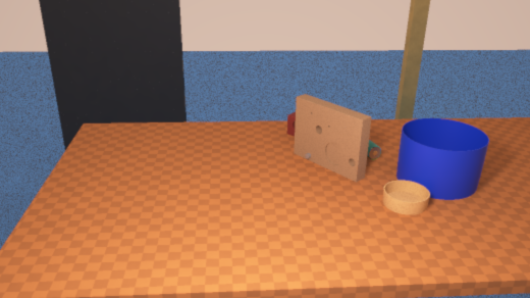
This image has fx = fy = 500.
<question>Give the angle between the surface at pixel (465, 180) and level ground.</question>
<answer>88°.</answer>
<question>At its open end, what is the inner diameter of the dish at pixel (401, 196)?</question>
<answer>8.0 centimetres.</answer>
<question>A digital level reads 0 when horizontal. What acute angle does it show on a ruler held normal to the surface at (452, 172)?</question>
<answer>1°.</answer>
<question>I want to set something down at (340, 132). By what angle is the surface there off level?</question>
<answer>90°.</answer>
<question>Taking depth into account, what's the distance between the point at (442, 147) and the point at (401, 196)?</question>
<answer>19.7 centimetres.</answer>
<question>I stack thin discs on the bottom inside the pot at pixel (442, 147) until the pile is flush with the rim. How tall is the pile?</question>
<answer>9.9 centimetres.</answer>
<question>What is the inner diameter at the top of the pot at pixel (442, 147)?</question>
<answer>16.3 centimetres.</answer>
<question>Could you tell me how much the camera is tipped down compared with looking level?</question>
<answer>25°.</answer>
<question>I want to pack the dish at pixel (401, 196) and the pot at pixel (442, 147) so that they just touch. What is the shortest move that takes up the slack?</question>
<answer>0.7 centimetres.</answer>
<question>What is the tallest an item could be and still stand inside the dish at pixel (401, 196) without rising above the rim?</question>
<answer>2.4 centimetres.</answer>
